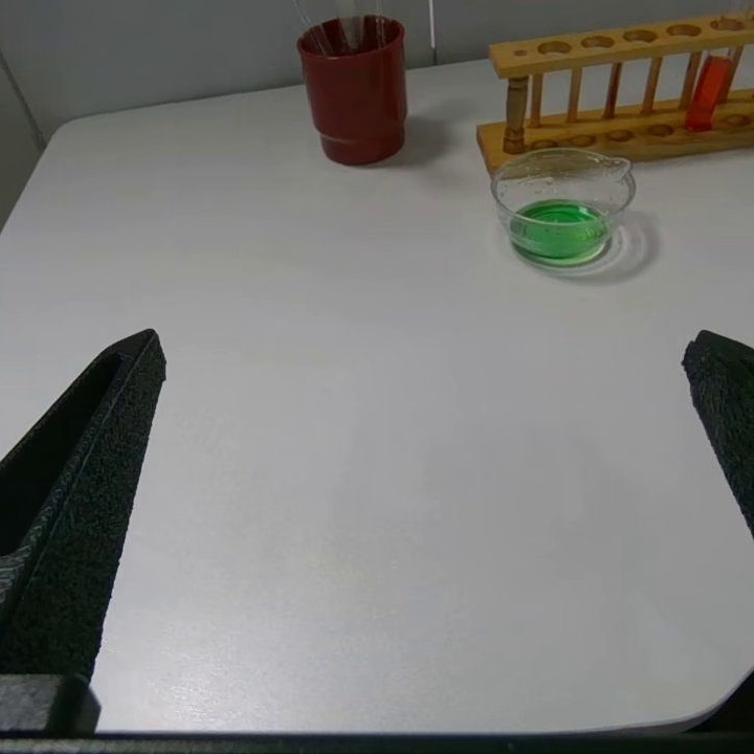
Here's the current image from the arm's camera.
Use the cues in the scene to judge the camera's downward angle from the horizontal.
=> 46 degrees
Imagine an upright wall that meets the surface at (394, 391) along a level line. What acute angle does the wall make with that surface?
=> 90 degrees
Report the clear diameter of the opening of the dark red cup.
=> 7.1cm
